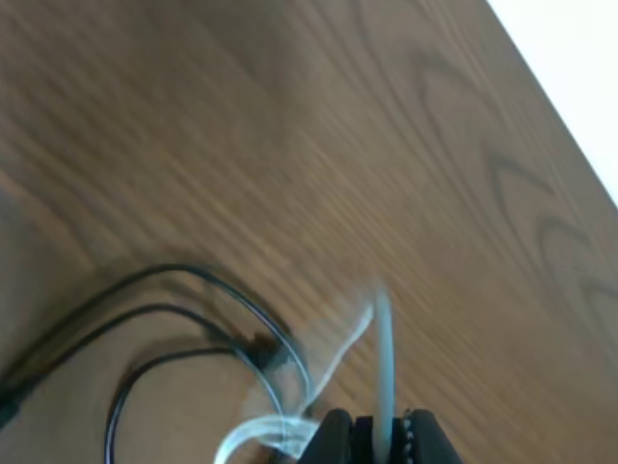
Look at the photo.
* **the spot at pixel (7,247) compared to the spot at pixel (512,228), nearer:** the spot at pixel (7,247)
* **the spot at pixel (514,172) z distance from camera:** 477 mm
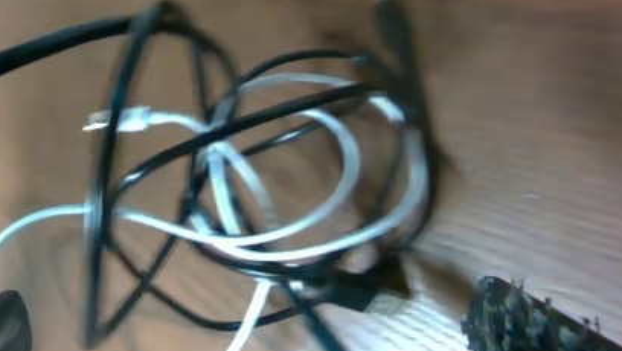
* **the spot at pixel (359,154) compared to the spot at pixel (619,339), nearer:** the spot at pixel (619,339)
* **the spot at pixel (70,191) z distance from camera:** 369 mm
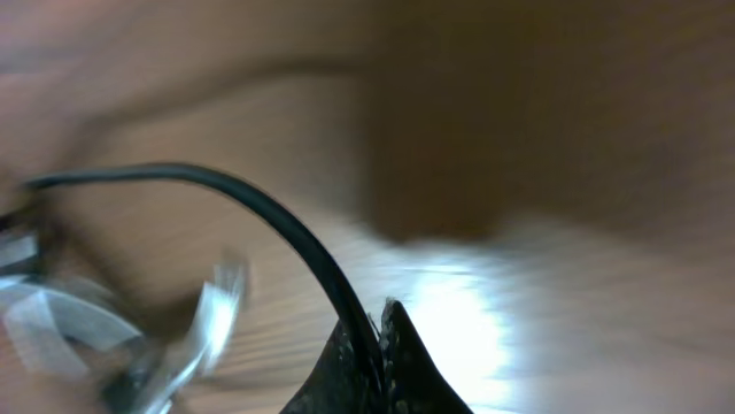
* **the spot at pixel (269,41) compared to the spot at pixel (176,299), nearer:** the spot at pixel (269,41)
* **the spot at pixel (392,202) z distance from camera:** 114 mm
